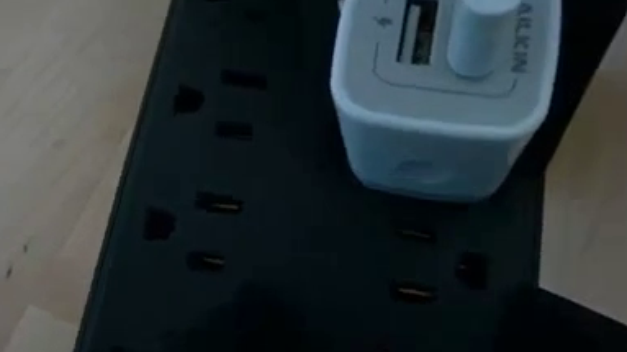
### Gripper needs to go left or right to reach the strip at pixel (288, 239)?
Left

